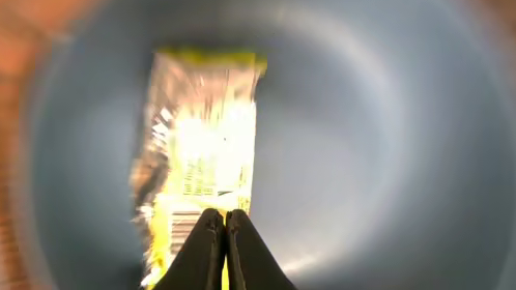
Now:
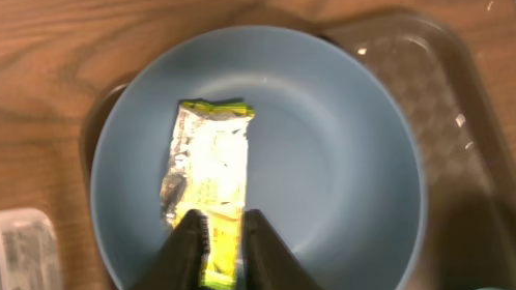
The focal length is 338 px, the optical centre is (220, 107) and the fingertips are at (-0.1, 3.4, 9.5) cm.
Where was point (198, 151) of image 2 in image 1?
[184, 120]
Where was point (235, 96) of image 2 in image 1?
[238, 38]
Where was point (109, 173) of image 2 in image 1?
[56, 156]
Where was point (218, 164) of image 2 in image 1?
[213, 137]
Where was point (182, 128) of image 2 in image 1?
[161, 86]
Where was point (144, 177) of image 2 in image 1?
[108, 156]
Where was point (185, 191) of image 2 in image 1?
[168, 177]
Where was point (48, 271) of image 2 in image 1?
out of view
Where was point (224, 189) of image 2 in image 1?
[223, 173]
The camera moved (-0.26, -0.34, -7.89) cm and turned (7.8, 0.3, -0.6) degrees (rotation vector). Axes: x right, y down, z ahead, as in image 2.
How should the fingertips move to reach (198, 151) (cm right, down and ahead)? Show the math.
Match in image 1: (184, 120)
Lens distortion: small
Corrected for the turn = (184, 120) rotated by (-7.8, -0.3, 0.6) degrees = (181, 166)
Parallax in x = 181 - 198 = -17 px
Pixels from centre = 181 - 220 = -39 px
Depth = (focal length · move right - pixels from centre · move ahead) / parallax = (338 · (-0.26) - (-39) · (-7.89)) / (-17) = (-87.88 - 307.71) / (-17) = -395.59 / (-17) = 23.3 cm
Right of the camera = (x - centre x) · depth / focal length = (198 - 220) · 23.3 / 338 = -1.5 cm
Down from the camera = (y - centre y) · depth / focal length = (151 - 107) · 23.3 / 338 = 3.0 cm
Offset = (right, down, depth) - fingertips = (-1.5, 3.0, 23.3) - (-0.1, 3.4, 9.5) = (-1.4, -0.4, 13.8) cm
Is that point where the fingertips would close? no
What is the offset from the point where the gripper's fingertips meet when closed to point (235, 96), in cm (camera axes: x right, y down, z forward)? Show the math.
Match in image 1: (238, 38)
Lens distortion: small
Corrected for the turn = (238, 38) rotated by (-7.8, -0.3, 0.6) degrees = (236, 85)
Parallax in y = 85 - 96 = -11 px
Pixels from centre = 85 - 107 = -22 px
Depth = (focal length · move down - pixels from centre · move ahead) / parallax = (338 · (-0.34) - (-22) · (-7.89)) / (-11) = (-114.92 - 173.58) / (-11) = -288.5 / (-11) = 26.2 cm
Right of the camera = (x - centre x) · depth / focal length = (235 - 220) · 26.2 / 338 = 1.2 cm
Down from the camera = (y - centre y) · depth / focal length = (96 - 107) · 26.2 / 338 = -0.9 cm
Offset = (right, down, depth) - fingertips = (1.2, -0.9, 26.2) - (-0.1, 3.4, 9.5) = (1.3, -4.3, 16.7) cm
Is that point where the fingertips would close? no
